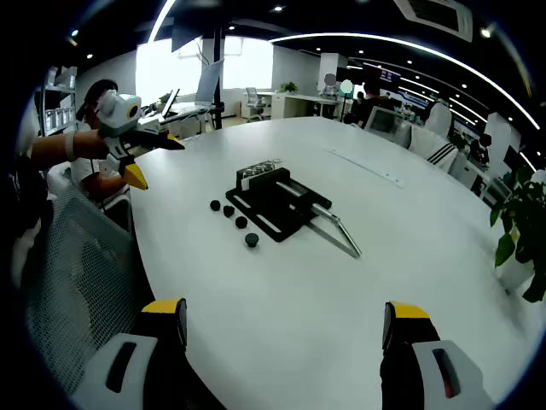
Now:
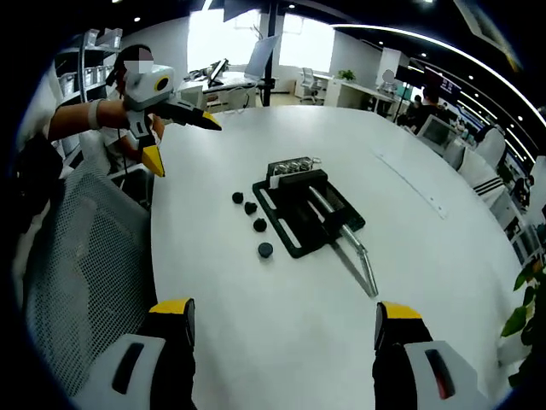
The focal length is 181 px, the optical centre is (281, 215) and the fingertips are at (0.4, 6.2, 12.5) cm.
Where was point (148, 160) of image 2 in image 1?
[131, 176]
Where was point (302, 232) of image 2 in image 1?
[279, 221]
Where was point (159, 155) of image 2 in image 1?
[140, 172]
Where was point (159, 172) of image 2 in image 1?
[142, 185]
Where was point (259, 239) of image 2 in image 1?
[243, 233]
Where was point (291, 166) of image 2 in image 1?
[257, 169]
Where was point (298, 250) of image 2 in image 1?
[280, 235]
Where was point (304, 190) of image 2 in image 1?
[273, 186]
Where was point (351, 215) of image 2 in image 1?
[318, 200]
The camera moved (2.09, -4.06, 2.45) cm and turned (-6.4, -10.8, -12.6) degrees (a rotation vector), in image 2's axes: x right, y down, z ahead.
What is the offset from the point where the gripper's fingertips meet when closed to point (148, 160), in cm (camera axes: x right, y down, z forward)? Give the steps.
In image 1: (131, 176)
Lens distortion: too large to triangulate
Depth by eye ~ 18.1 cm
Right of the camera ~ -17.4 cm
Down from the camera ~ -7.3 cm
Offset = (right, down, depth) - fingertips = (-17.4, -7.3, 18.1) - (0.4, 6.2, 12.5) = (-17.8, -13.5, 5.6) cm
Between the fingers? no
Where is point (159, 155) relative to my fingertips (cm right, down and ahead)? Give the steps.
In image 1: (140, 172)
Lens distortion: too large to triangulate
Depth by eye ~ 19.0 cm
Right of the camera ~ -16.1 cm
Down from the camera ~ -7.9 cm
Offset = (right, down, depth) - fingertips = (-16.1, -7.9, 19.0) - (0.4, 6.2, 12.5) = (-16.5, -14.1, 6.5) cm
Between the fingers? no
